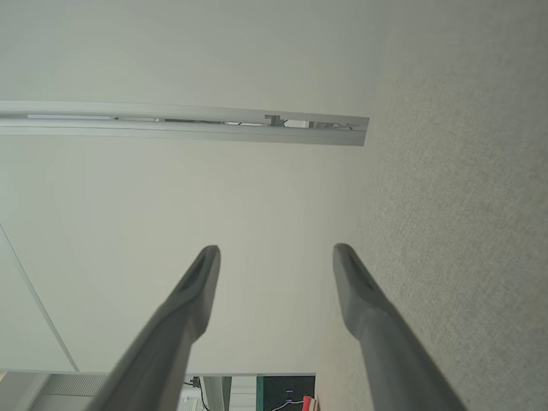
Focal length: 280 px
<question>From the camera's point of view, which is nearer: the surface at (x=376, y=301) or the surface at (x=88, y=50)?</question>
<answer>the surface at (x=376, y=301)</answer>
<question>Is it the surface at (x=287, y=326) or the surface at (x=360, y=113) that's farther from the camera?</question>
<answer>the surface at (x=287, y=326)</answer>
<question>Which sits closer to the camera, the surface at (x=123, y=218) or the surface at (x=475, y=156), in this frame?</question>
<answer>the surface at (x=475, y=156)</answer>
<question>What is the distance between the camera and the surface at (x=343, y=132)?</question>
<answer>64.6 centimetres</answer>
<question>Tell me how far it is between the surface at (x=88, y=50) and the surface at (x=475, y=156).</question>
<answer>68.5 centimetres</answer>
